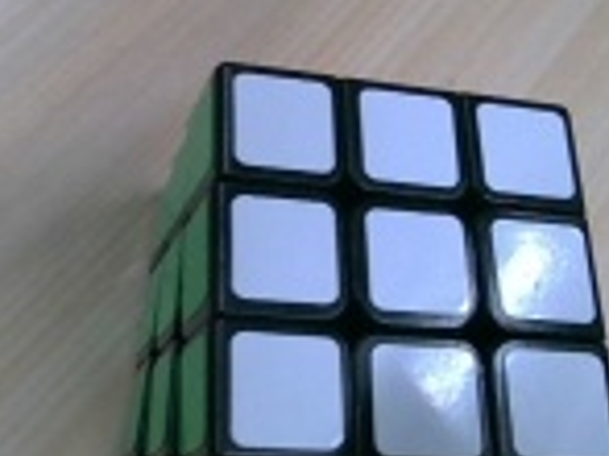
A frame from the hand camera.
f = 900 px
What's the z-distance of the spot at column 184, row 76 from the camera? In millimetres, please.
191 mm
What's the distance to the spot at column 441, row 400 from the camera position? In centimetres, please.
12.2 cm
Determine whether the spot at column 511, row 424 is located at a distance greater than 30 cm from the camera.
no
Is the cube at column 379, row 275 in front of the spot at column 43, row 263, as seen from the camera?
yes
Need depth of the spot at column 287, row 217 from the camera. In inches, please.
4.9 in
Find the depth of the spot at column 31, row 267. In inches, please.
6.6 in
